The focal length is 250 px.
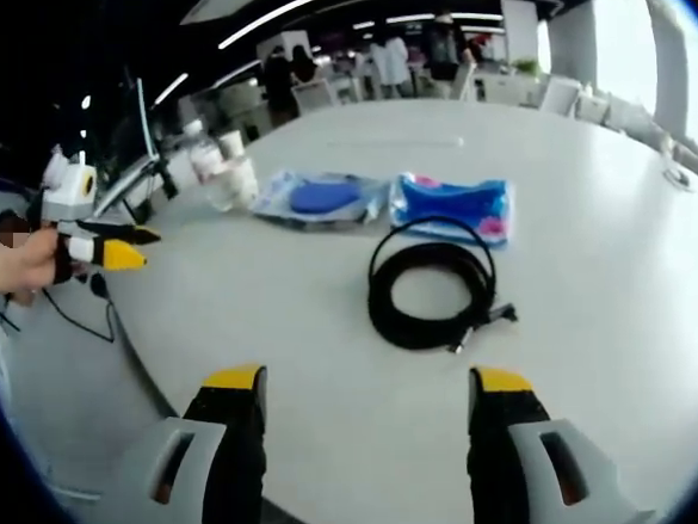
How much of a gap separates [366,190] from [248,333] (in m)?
0.236

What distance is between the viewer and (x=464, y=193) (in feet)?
0.819

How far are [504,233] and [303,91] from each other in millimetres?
2984

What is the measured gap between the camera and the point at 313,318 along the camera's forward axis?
0.214 meters

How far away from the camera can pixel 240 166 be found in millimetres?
344

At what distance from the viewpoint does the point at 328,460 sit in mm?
126

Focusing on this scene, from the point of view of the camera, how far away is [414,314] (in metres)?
0.193

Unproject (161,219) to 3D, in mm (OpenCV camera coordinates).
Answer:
(-500, -111, 529)

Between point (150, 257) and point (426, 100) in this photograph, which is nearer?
point (150, 257)

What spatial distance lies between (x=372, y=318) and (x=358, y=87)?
152.61 inches

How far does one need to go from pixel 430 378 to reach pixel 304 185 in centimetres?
33.0

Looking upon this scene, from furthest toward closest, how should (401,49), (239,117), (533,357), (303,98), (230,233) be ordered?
1. (239,117)
2. (303,98)
3. (401,49)
4. (230,233)
5. (533,357)

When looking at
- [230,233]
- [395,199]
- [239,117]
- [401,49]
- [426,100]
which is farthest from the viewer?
[239,117]

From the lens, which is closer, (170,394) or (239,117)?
(170,394)

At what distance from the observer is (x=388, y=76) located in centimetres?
214.2

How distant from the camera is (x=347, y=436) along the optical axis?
13.7cm

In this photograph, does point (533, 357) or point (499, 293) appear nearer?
point (533, 357)

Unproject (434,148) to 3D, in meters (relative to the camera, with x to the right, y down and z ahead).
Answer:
(0.162, -0.218, 0.428)

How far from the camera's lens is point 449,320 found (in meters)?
0.170

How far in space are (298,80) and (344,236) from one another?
3.265 metres

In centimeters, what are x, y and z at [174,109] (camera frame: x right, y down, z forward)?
(-338.5, -287.2, 328.8)

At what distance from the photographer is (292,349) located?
0.639ft

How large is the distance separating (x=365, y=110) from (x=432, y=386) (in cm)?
94.9
